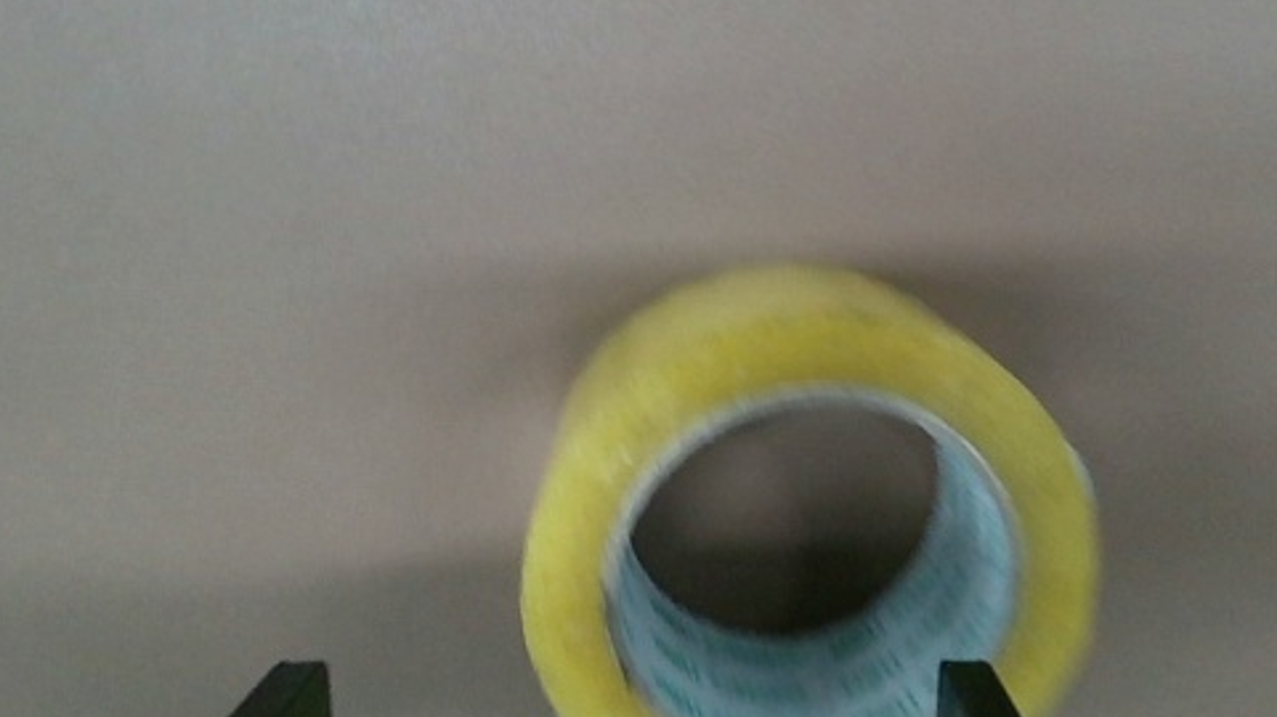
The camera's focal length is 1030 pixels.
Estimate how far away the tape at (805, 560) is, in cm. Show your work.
Real size ≈ 10.5 cm
Endpoints: (546, 483), (1088, 644)
Size in the image = √((1088 - 546)² + (644 - 483)²) = 565 px
Distance = focal length × real size / size in the image = 1030 × 10.5 / 565 = 19.1 cm
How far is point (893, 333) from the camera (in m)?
0.175
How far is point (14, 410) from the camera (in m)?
0.216
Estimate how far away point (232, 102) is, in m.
0.206
